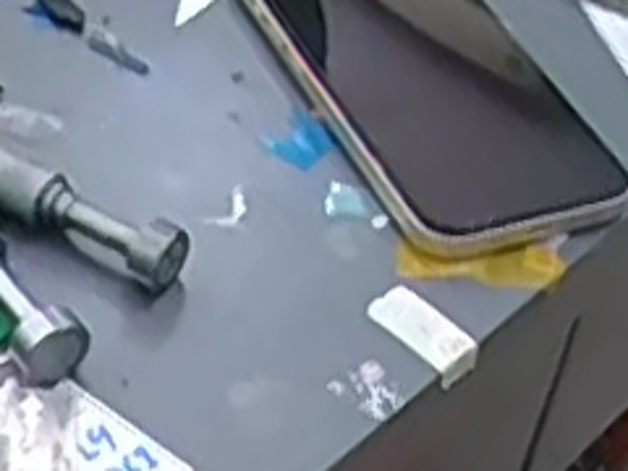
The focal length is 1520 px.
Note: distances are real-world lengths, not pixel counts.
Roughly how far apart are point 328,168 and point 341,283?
4.6cm

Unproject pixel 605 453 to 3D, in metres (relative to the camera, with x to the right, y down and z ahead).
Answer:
(0.159, 0.119, 0.821)

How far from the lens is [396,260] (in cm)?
41.7

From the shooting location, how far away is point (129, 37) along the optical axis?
475mm

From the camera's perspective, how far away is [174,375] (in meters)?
0.376

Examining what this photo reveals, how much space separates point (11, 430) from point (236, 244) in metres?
0.087

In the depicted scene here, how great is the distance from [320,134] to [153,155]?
1.97 inches

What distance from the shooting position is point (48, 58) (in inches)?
18.12

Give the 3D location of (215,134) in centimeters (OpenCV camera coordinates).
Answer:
(-2.9, -3.0, 45.0)

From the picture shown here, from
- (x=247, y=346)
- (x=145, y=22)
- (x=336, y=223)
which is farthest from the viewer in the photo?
(x=145, y=22)

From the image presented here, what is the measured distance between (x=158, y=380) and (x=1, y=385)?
0.038 metres

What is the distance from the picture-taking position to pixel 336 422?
37.2cm

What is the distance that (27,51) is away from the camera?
46.1 cm

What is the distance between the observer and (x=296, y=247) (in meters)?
0.419

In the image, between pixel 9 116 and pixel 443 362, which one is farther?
pixel 9 116

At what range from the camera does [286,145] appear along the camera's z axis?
0.450 meters

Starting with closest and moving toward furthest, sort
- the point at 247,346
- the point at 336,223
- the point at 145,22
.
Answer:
1. the point at 247,346
2. the point at 336,223
3. the point at 145,22

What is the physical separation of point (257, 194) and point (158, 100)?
0.050 meters

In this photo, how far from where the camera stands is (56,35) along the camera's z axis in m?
0.470

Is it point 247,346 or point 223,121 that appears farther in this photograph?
point 223,121

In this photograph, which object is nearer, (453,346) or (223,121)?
(453,346)

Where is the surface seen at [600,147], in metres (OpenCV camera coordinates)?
(0.085, -0.026, 0.451)
